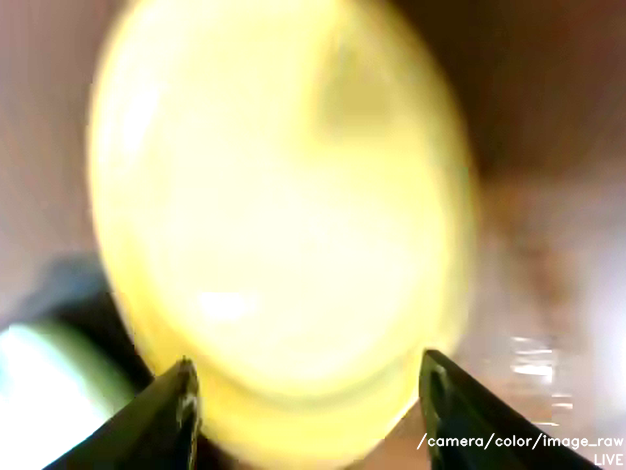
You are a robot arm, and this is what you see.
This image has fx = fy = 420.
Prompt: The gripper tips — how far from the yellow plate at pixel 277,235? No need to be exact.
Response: 10 cm

